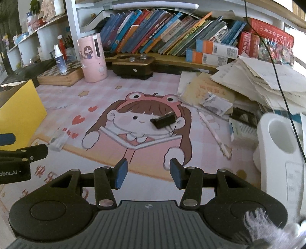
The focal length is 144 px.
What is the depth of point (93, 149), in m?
0.244
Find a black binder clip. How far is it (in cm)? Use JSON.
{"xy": [164, 119], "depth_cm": 26.8}
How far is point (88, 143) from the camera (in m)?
0.256
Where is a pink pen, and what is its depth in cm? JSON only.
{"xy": [214, 133], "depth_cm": 25.2}
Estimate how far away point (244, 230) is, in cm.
3.3
